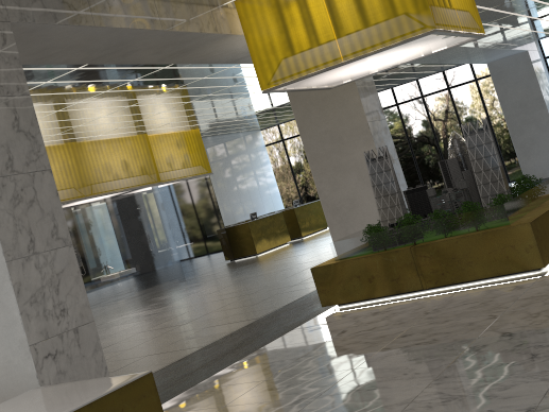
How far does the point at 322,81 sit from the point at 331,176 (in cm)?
507

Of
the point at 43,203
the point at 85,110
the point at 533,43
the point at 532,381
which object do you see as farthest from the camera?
the point at 533,43

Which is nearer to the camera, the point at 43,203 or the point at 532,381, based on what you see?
the point at 532,381

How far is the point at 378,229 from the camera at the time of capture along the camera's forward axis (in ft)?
58.5

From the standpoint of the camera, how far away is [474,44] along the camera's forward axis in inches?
1365

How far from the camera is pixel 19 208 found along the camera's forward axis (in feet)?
34.7

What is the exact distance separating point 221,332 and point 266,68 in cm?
512

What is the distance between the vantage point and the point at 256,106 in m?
37.8

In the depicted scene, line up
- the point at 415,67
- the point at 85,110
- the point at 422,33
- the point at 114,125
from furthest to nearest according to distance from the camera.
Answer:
the point at 415,67
the point at 114,125
the point at 85,110
the point at 422,33

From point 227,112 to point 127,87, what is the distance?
13657mm

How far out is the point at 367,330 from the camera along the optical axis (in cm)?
1455

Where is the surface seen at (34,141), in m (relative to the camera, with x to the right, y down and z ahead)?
(-2.93, -0.81, 11.17)

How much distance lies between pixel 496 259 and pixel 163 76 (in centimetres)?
990

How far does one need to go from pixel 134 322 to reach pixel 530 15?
1854 cm

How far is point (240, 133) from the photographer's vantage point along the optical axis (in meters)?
49.0

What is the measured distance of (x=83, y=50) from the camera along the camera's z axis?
569 inches

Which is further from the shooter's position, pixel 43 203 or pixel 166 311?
pixel 166 311

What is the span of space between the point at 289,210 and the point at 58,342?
34.6 m

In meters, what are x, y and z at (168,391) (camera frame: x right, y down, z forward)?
(-1.48, 2.65, 13.15)

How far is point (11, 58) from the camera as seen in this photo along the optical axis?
1116 cm

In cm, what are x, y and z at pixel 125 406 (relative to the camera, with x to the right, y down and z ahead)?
(-115, 159, 723)

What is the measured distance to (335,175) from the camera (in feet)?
76.0

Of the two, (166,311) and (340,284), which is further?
(166,311)
